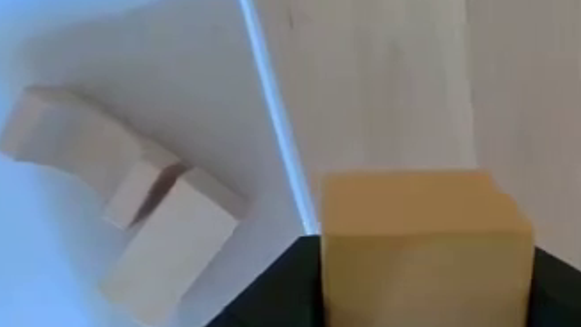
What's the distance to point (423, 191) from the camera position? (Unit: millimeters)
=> 90 mm
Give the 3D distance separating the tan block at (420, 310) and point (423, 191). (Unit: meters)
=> 0.021 m
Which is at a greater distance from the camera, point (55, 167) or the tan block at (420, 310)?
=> Point (55, 167)
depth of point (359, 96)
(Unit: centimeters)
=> 24.7 cm
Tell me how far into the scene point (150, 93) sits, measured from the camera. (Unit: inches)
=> 10.0 in
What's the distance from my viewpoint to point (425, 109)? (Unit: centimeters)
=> 24.5 cm
